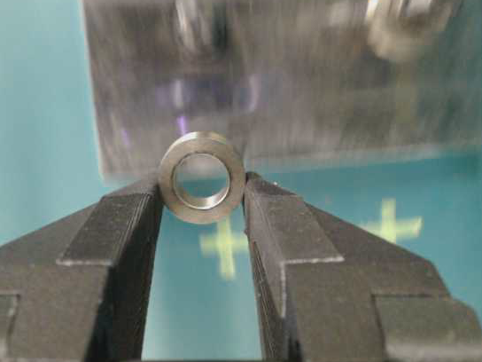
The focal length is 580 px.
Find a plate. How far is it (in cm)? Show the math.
Location: (283, 62)
Edges: (90, 63), (480, 59)
Size in pixels = √((480 − 90)² + (63 − 59)²) = 390 px
Physical size ≈ 15.0 cm
Depth = focal length × physical size ÷ size in pixels = 580 × 15.0 ÷ 390 = 22.3 cm
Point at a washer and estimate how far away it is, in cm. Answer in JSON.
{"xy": [201, 177], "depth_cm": 23.3}
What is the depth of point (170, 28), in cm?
22.1
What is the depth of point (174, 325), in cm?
26.2
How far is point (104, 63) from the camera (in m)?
0.222
